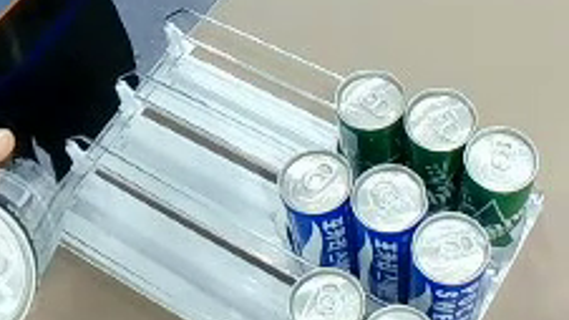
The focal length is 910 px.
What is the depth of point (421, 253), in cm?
58.1
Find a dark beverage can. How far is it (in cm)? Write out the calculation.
Position in the image: (368, 102)
Opposite edges: (338, 123), (401, 123)
Size in the image = 401 - 338 = 63 px
Physical size ~ 4.5 cm
Distance from the camera = focal length * physical size / size in the image = 910 * 4.5 / 63 = 65.0 cm
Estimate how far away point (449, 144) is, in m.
0.619
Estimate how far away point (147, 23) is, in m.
2.080
